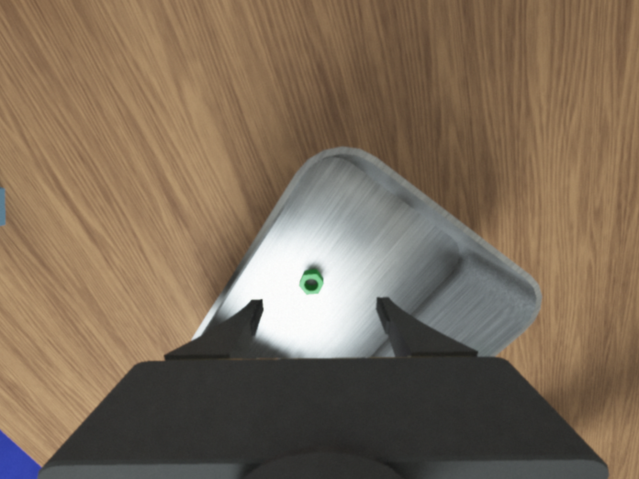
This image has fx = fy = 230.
(1) distance from camera to the point at (630,54)? In cm, please. Round it. Tell me briefly.
Solution: 15 cm, roughly.
(2) The nut seen at (308,287): less than 30 cm from camera? Return a boolean.
Solution: true
(3) What depth does the camera see the point at (218,250) at? In cm, please. Round it. Tell me briefly.
Solution: The point at (218,250) sits about 20 cm away.
(4) What is the depth value of the bin seen at (370,264)? In cm, please. Round it. Tell me briefly.
Solution: Depth: 20 cm.
(5) Checking: how far is the point at (163,59) from my camera right now? In cm, please. Round it. Tell me briefly.
Solution: Close to 15 cm.
(6) What depth would a depth sensor at the camera report for the point at (257,148)? In cm, please. Round it. Tell me briefly.
Solution: It's about 17 cm away.
(7) For my depth test, please say which of the point at (519,198) and the point at (185,69) is the farther object. Tell me briefly.
Solution: Farther: the point at (519,198)
